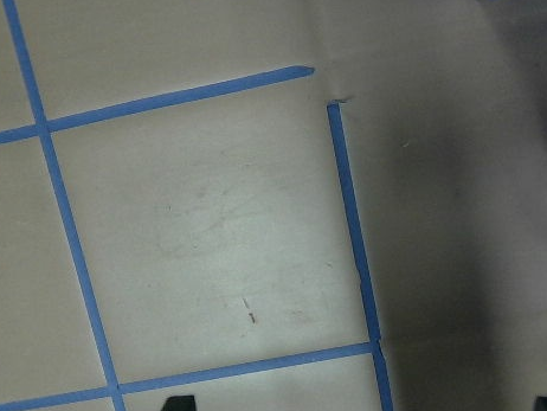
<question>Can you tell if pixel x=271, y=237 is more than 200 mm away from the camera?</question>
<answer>yes</answer>
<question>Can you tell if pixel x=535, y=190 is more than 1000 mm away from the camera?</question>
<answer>no</answer>
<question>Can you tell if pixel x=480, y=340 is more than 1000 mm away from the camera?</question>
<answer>no</answer>
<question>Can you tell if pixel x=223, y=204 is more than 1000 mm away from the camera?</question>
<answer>no</answer>
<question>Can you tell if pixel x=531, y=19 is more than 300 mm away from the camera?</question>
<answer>yes</answer>
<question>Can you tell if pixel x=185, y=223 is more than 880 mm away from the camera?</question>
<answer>no</answer>
